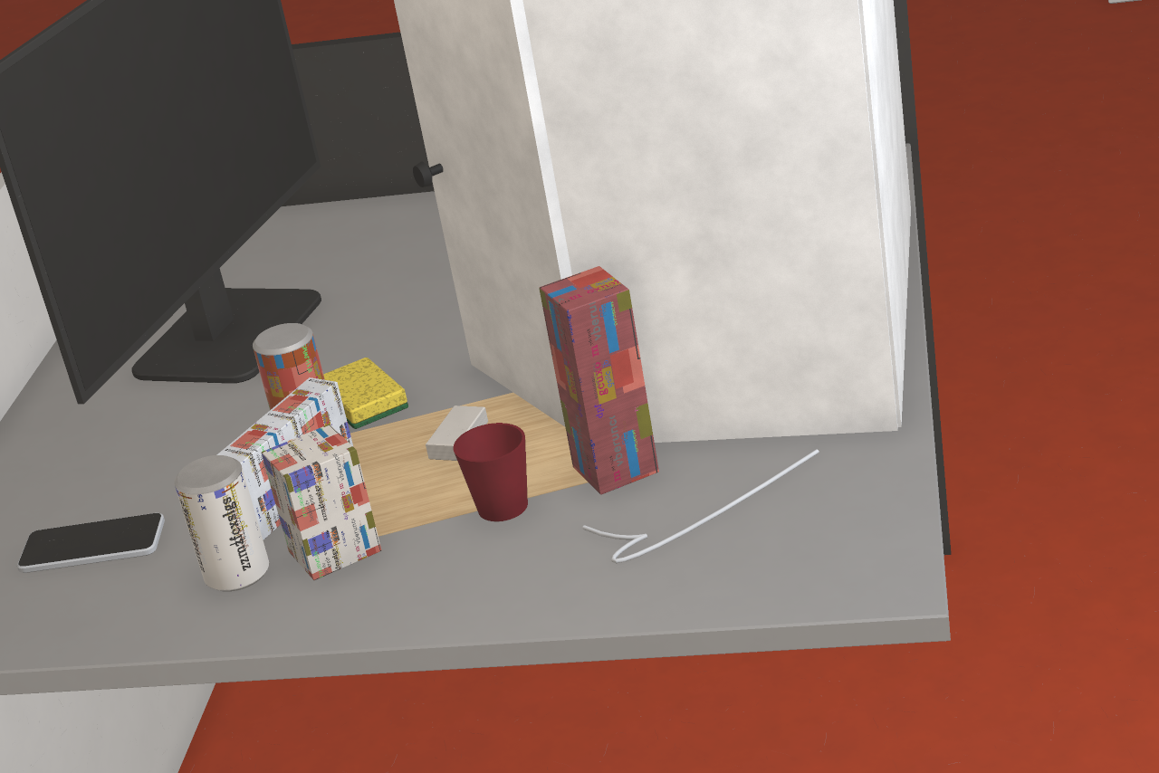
What's the distance to the cup @ 494,469 from the camera position? Use feet. Don't use digits.
Answer: Six feet.
What's the distance to the box @ 321,501 from the camera position? Use feet. Don't use digits.
Answer: Six feet.
What's the distance to the point at 441,465 from the camera position? Use feet. Don't use digits.
Answer: Seven feet.
What's the distance to the point at 6,390 from the camera position? Use feet. Don't use digits.
Answer: Eight feet.
